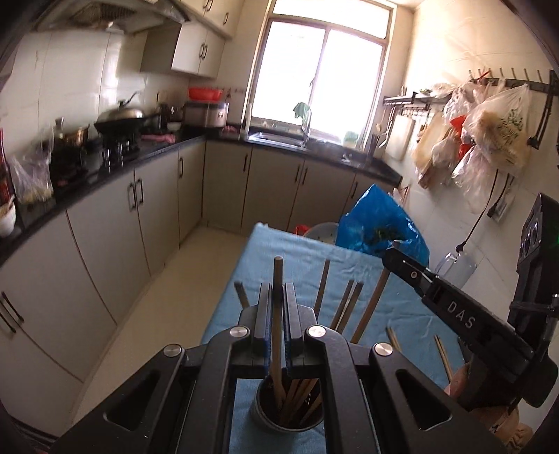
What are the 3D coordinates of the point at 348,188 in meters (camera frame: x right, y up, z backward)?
(0.495, 0.318, -1.439)

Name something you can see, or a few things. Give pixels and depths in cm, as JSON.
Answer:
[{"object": "single wooden chopstick", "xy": [278, 279], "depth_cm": 11.5}, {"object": "dark round holder", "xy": [287, 416], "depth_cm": 19.0}, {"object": "blue cloth", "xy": [300, 258], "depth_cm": 53.6}]

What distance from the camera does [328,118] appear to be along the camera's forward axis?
174.3 centimetres

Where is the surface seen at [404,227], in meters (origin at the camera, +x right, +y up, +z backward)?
(0.516, 0.027, -0.772)

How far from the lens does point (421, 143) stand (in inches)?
37.56

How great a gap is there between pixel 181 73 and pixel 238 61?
22.75 inches

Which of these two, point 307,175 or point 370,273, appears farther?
point 307,175

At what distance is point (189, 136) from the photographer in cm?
124.1

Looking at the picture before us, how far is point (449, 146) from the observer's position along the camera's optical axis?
70.4 cm

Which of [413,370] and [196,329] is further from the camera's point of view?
[196,329]

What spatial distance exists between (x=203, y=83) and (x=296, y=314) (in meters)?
2.210

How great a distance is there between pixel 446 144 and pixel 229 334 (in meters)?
1.133

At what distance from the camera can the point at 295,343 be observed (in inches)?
2.81

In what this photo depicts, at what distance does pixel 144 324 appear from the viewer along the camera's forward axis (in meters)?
0.920

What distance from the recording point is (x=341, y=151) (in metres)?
1.633

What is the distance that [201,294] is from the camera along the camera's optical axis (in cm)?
119.7

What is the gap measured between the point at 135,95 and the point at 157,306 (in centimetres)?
143.5

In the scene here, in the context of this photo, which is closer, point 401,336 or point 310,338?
point 310,338
